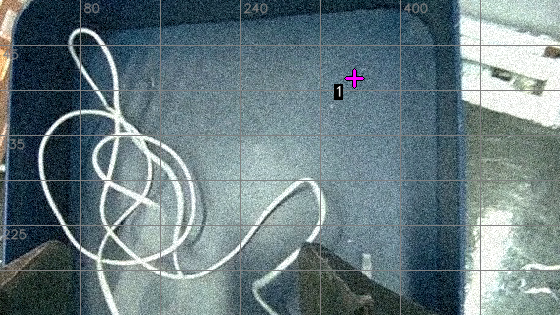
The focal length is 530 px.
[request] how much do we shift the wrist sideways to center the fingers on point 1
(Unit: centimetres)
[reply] Roughly 7.8 centimeters to the right.
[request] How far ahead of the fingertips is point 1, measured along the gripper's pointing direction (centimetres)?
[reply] I'd say 11.6 centimeters.
